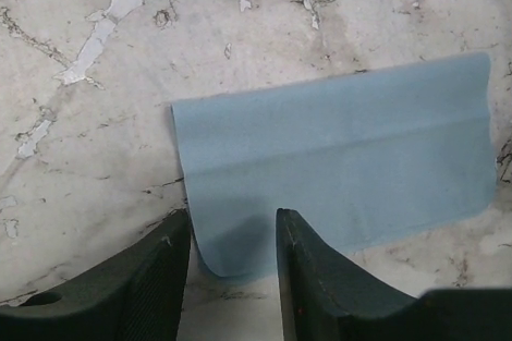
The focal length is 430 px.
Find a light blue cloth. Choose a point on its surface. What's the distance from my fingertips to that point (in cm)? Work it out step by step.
Where the fingertips would meet: pixel (232, 219), depth ≈ 14.9 cm
Light blue cloth: pixel (381, 155), depth ≈ 17.4 cm
Forward = object depth - fingertip depth = 17.4 - 14.9 = 2.5 cm
Right of the fingertips ≈ 6.0 cm
Down from the fingertips ≈ -2.3 cm
Total distance = √(forward² + right² + down²) = √(2.5² + 6.0² + (-2.3)²) = 6.9 cm
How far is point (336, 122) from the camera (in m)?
0.168
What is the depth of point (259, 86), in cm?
15.9
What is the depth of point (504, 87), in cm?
19.2
